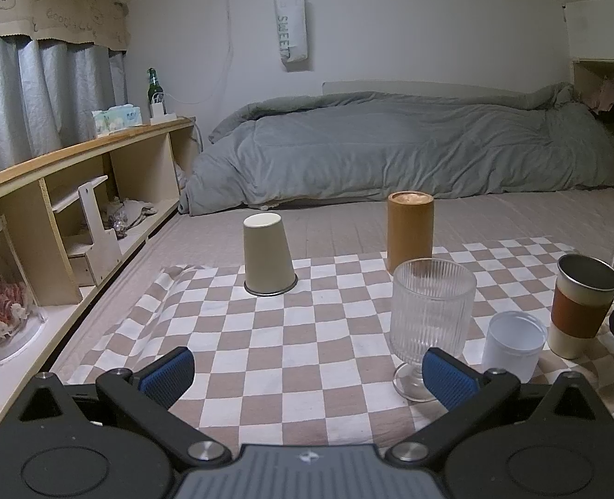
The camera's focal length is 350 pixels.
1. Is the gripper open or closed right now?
The gripper is open, with a wide gap between its two fingers.
2. quick q: the checkered cloth at [290, 348] under 30 inches from the cam? Yes or no?
Yes
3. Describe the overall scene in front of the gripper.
Several cups and a stemmed clear glass stand on a brown and white checkered cloth. Behind them is a rumpled grey blanket against a pale wall, with a low shelf unit and grey curtains on the left. A green bottle stands on top of the shelf unit.
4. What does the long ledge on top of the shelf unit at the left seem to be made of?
Wood
5. Give me the range from the camera to the brown sleeve at [582, 309]. In inches, please.
Around 10.8 inches
6. What distance is the brown cylinder cup at [410, 237] from the camera at? In inches, please.
Around 19.1 inches
7. how far is it the checkered cloth at [290, 348] to the brown cylinder cup at [410, 237]
In inches, please.
Around 9.2 inches
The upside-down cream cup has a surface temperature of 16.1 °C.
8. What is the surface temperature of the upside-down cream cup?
16.1 °C
